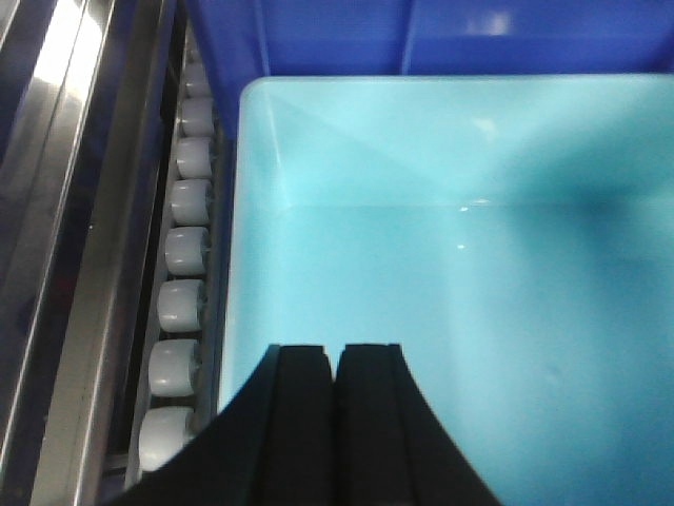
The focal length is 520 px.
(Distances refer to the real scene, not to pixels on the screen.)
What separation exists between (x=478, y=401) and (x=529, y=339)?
4.5 cm

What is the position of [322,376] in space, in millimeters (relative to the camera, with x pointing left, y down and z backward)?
(0, 27, -97)

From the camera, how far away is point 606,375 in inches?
10.91

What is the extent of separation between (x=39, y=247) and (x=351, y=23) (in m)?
0.20

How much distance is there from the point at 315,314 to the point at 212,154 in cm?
14.4

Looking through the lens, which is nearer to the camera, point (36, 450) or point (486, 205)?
point (36, 450)

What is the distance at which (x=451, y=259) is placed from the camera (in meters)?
0.30

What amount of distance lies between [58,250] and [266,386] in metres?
0.24

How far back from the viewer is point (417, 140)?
0.27m

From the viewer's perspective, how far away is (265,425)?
3.24 inches

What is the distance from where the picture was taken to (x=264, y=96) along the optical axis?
242 millimetres

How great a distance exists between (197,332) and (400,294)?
0.391 feet

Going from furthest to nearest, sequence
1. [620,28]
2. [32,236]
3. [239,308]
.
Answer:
[32,236], [620,28], [239,308]

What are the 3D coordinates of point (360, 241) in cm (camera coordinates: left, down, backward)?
(-2.1, 0.7, -30.6)

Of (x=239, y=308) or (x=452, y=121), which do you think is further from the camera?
(x=452, y=121)

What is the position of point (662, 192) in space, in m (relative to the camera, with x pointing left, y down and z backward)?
(-0.200, -0.022, -0.311)

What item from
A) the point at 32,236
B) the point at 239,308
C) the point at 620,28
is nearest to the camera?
the point at 239,308

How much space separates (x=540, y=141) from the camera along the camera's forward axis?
273mm

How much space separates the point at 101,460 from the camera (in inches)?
10.89

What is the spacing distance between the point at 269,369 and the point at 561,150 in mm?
236

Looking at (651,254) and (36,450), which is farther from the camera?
(651,254)

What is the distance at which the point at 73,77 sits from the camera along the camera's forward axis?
35.2cm

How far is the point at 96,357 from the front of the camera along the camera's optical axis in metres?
0.29
